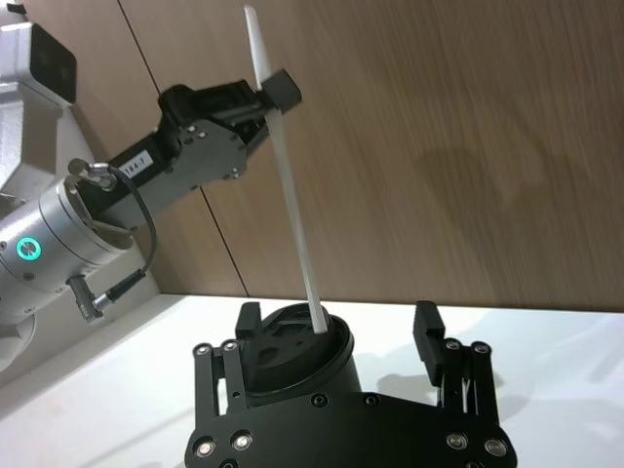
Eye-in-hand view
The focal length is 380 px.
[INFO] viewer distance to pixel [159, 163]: 9in.
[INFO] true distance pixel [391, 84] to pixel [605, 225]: 8in.
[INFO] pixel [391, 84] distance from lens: 14in.
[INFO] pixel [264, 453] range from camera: 4in.
